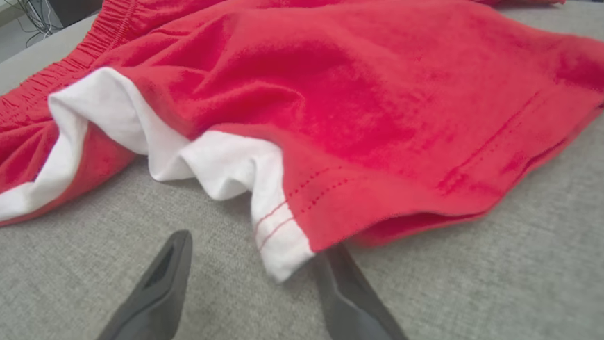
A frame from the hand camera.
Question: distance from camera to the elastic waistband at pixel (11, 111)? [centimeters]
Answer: About 14.8 centimeters

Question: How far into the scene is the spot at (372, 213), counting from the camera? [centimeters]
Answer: About 8.6 centimeters

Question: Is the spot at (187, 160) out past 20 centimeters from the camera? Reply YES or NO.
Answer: NO

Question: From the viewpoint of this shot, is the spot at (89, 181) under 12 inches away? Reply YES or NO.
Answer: YES

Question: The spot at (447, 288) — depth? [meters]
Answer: About 0.093 meters

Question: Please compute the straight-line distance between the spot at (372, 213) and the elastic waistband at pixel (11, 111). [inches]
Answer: About 6.8 inches

